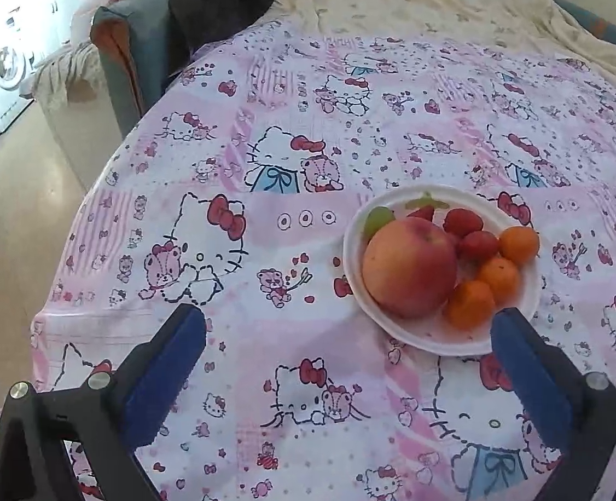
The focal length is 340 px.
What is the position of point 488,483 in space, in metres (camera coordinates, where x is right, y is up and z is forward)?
(0.117, -0.170, 0.170)

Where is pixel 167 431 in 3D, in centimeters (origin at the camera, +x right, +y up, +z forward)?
(-10.2, -13.0, 20.1)

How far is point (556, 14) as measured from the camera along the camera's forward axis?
32.22 inches

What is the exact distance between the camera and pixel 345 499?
0.565 feet

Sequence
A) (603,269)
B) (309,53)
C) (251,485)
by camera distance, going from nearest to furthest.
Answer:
1. (251,485)
2. (603,269)
3. (309,53)

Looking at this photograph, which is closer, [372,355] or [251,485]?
[251,485]

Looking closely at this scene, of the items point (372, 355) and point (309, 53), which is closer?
point (372, 355)

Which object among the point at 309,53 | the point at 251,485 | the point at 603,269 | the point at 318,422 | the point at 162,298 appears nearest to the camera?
the point at 251,485

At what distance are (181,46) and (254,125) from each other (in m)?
0.253

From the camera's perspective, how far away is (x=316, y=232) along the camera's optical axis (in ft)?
1.084

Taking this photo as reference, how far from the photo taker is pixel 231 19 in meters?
0.844

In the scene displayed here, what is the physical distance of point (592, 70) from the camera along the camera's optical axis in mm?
629

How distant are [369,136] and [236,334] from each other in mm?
316

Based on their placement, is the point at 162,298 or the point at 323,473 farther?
the point at 162,298

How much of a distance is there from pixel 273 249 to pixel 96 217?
20.2cm

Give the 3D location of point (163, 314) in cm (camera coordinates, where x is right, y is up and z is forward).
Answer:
(-11.7, -5.3, 25.2)

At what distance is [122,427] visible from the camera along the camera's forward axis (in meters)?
0.062

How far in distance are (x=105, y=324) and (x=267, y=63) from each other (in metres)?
0.499

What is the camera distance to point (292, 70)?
540 mm

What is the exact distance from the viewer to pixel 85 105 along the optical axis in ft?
2.007

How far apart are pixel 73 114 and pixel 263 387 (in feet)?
2.598

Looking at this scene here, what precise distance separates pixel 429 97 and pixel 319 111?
19.6 cm

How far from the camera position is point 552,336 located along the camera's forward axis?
9.89 inches
